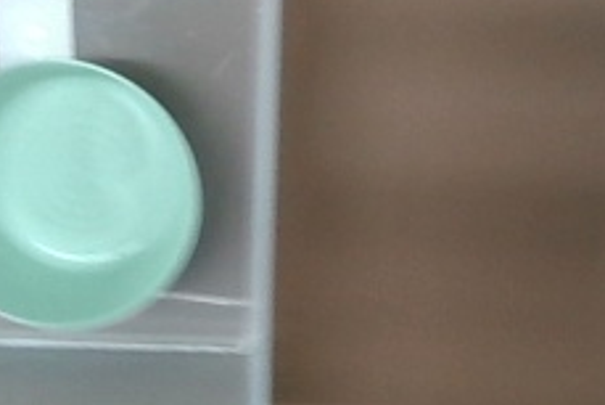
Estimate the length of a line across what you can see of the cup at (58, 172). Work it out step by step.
Real size ≈ 12.0 cm
Endpoints: (58, 62), (58, 326)
Apparent size = 326 - 62 = 264 px
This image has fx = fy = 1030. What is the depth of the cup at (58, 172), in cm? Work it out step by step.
Depth = focal length · real size / apparent size = 1030 · 12.0 / 264 = 46.8 cm
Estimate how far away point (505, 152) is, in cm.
49.8
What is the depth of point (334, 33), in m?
0.48
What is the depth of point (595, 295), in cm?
51.1
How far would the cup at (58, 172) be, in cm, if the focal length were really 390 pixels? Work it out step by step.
Depth = focal length · real size / apparent size = 390 · 12.0 / 264 = 17.7 cm
